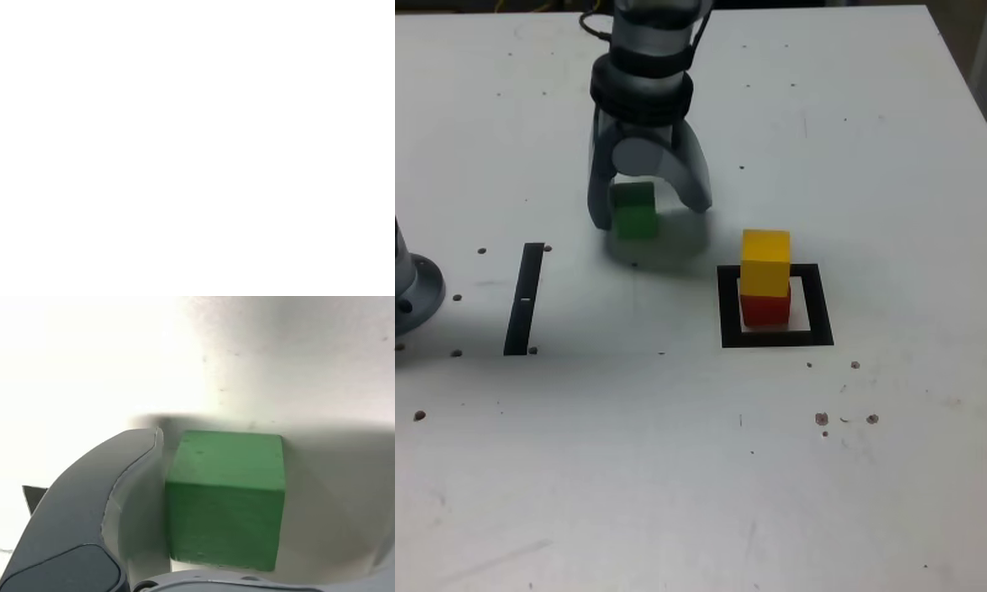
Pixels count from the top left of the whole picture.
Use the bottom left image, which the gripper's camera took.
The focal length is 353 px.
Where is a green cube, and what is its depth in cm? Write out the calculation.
Location: (224, 499)
Edges: (166, 496), (284, 503)
Span in the image = √((284 − 166)² + (503 − 496)²) = 118 px
Real span ≈ 3.9 cm
Depth = focal length × real span / span in the image = 353 × 3.9 / 118 = 11.7 cm
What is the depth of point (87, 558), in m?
0.072
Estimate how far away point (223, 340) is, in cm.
13.1
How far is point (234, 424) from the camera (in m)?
0.147
